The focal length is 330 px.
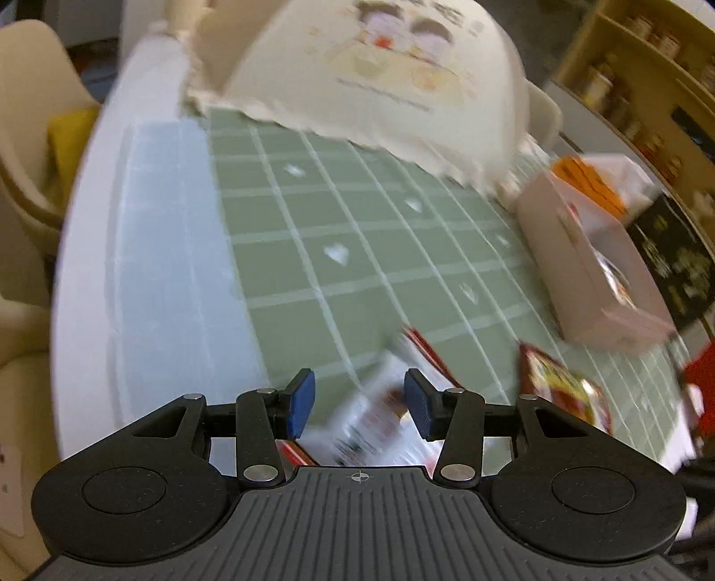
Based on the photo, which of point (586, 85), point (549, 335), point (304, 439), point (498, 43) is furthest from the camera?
point (586, 85)

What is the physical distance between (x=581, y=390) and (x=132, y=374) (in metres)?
0.305

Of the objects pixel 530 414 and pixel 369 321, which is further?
pixel 369 321

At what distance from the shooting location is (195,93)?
0.961 ft

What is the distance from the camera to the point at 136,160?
0.707 feet

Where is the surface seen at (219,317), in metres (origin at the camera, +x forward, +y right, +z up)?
(0.171, -0.076, -0.012)

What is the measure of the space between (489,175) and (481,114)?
79 mm

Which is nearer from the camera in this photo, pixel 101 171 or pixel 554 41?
pixel 101 171

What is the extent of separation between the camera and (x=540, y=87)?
1175 mm

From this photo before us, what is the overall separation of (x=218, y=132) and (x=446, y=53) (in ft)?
0.905

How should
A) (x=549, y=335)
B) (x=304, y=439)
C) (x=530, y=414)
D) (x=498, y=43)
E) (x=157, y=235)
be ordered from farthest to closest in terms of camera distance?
(x=498, y=43)
(x=549, y=335)
(x=157, y=235)
(x=304, y=439)
(x=530, y=414)

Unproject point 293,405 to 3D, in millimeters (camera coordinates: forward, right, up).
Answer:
(104, -21, -36)

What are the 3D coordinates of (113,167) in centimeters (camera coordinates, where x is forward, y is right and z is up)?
(20.2, -19.9, 10.4)

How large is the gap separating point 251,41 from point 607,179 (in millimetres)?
594

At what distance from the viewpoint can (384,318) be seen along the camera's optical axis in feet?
0.685

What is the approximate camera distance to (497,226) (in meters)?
0.334

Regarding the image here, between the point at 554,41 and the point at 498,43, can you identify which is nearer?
the point at 498,43

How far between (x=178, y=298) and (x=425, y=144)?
30.9cm

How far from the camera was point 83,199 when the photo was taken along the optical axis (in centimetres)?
17.8

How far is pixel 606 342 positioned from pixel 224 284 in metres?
0.345

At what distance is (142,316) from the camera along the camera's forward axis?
0.506 feet

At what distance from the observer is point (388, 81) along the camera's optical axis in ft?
1.044

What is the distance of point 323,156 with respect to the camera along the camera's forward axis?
0.294 m
